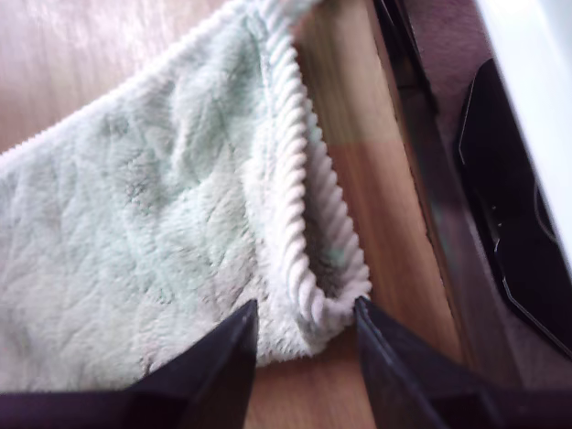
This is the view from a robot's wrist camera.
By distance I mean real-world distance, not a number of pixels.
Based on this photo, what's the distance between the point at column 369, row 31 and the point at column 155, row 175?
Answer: 105 millimeters
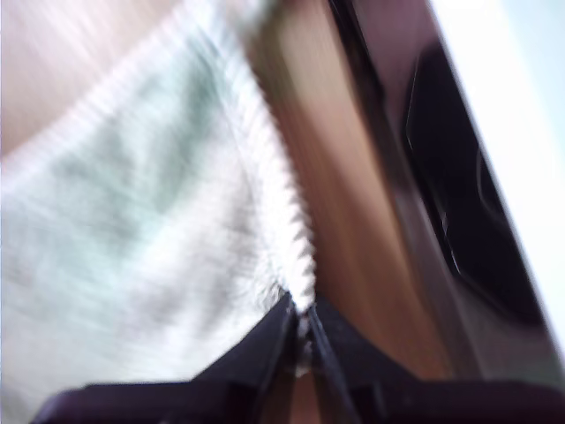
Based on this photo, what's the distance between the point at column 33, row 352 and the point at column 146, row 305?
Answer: 72 millimeters
